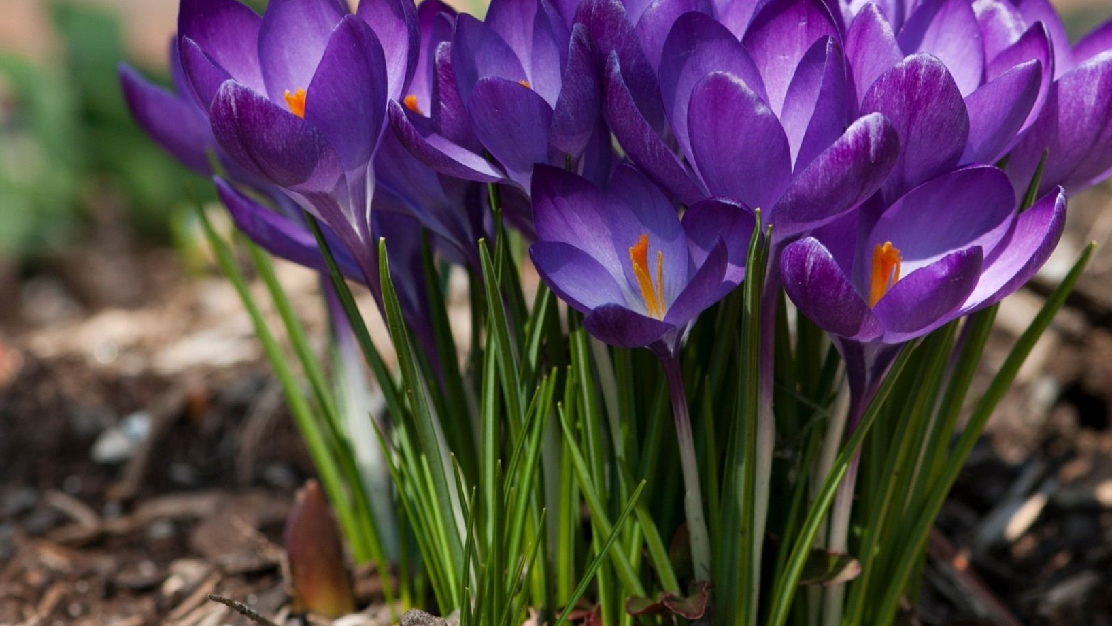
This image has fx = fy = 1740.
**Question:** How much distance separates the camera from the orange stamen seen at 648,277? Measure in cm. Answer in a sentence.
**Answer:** The orange stamen seen at 648,277 lies at roughly 29.0 centimeters from the camera.

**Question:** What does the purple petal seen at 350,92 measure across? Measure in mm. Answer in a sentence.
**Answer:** The width across the purple petal seen at 350,92 works out to 13 millimeters.

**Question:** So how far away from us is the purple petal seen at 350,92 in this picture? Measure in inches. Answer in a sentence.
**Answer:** The distance between the lens and the purple petal seen at 350,92 is 11.3 inches.

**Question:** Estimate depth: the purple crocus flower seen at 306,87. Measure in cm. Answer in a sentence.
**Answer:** From where the picture was taken, the purple crocus flower seen at 306,87 is about 30.9 centimeters away.

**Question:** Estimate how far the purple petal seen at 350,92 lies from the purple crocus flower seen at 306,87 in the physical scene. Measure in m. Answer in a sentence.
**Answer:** As the crow flies, the purple crocus flower seen at 306,87 to the purple petal seen at 350,92 is 0.024 meters.

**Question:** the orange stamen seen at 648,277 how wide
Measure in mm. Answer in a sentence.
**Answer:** The width across the orange stamen seen at 648,277 works out to 4 millimeters.

